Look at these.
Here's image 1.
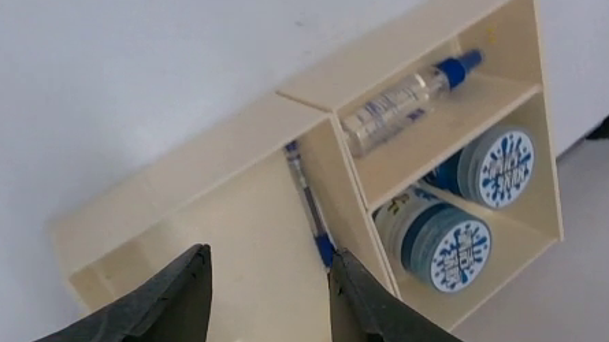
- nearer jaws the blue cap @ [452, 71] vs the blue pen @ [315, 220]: blue pen
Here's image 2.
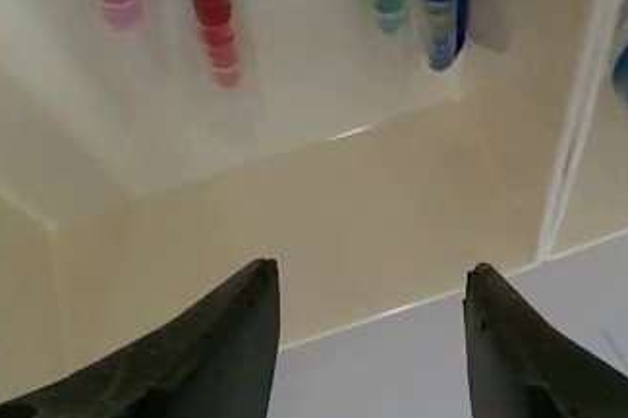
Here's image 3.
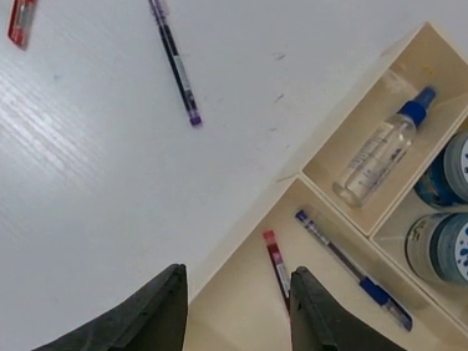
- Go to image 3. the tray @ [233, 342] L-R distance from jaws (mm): 14 to the left
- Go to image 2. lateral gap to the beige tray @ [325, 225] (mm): 20 to the left
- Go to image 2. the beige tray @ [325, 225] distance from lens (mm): 262
